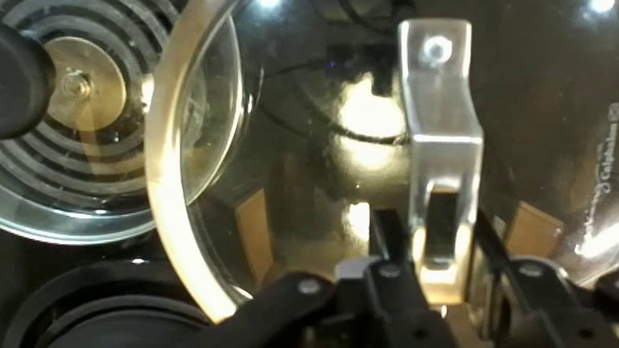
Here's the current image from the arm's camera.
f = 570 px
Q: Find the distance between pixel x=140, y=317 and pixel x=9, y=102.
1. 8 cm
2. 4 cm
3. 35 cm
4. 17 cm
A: 4. 17 cm
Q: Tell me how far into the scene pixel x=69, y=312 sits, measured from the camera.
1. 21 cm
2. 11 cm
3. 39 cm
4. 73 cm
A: 3. 39 cm
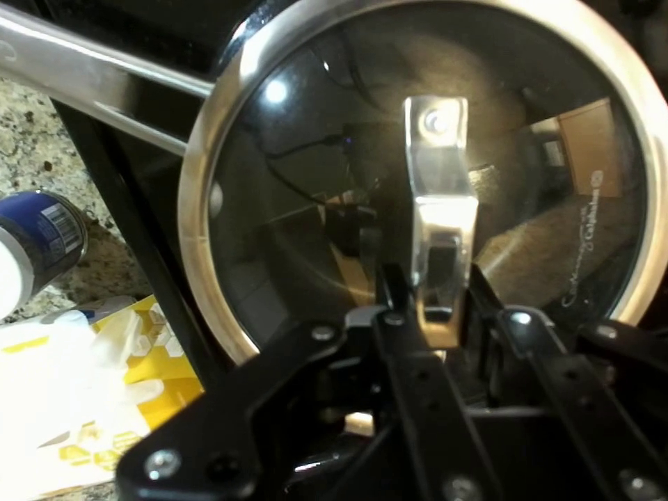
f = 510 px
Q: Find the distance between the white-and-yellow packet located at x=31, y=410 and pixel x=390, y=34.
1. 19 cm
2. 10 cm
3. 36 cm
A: 3. 36 cm
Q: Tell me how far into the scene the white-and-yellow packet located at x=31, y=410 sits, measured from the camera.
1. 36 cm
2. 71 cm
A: 1. 36 cm
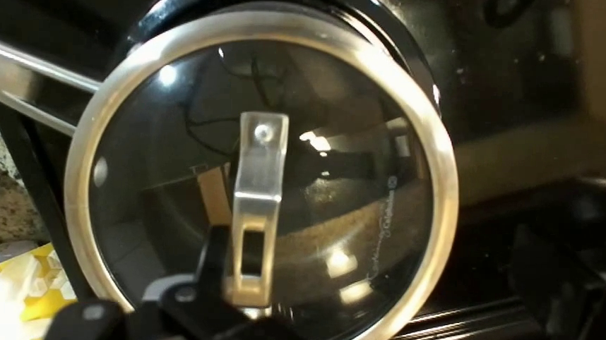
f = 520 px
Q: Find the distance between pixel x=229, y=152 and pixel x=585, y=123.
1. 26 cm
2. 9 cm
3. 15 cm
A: 1. 26 cm
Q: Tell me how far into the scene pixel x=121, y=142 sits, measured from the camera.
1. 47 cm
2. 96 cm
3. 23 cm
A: 3. 23 cm
